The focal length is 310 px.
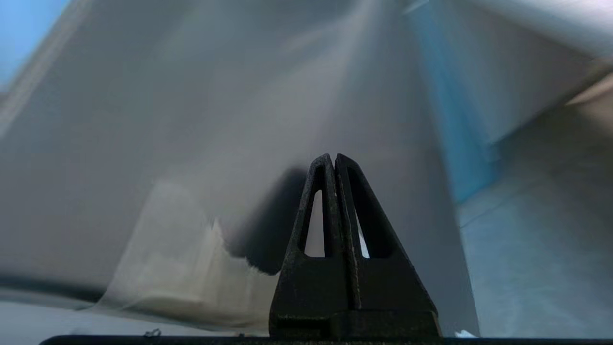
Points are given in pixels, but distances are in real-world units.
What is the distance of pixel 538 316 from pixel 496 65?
0.721 metres

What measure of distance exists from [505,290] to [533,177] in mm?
399

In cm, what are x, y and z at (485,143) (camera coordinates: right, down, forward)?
(61.7, -10.2, 105.7)

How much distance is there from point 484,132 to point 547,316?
567 mm

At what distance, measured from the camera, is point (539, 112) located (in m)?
1.047

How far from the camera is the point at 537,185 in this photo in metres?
1.033

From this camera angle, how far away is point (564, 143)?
1040mm

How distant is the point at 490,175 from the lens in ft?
3.707

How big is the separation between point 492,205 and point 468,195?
87 millimetres

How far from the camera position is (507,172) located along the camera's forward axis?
1.108m

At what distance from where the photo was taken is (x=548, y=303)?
0.879 meters

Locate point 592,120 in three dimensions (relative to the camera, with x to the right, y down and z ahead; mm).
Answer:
(957, -173, 1021)

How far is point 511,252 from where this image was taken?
992mm

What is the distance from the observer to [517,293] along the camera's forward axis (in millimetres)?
930

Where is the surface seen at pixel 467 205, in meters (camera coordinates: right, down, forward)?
(0.599, 0.120, 1.144)

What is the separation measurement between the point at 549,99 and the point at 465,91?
404mm

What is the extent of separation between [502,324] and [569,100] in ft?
2.613

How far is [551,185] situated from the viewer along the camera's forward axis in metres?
1.007
